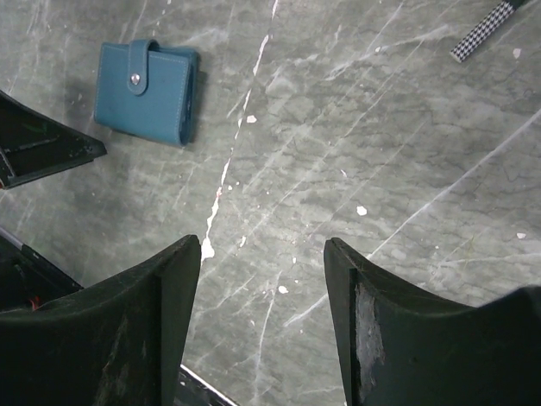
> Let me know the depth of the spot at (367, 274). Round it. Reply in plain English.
The spot at (367, 274) appears at a camera distance of 4 inches.
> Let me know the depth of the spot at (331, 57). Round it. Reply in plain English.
The spot at (331, 57) appears at a camera distance of 9 inches.
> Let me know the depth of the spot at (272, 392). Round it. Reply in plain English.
The spot at (272, 392) appears at a camera distance of 12 inches.
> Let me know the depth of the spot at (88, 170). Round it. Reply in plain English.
The spot at (88, 170) appears at a camera distance of 14 inches.
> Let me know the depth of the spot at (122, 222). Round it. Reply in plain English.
The spot at (122, 222) appears at a camera distance of 14 inches.
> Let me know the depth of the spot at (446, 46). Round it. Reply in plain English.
The spot at (446, 46) appears at a camera distance of 8 inches.
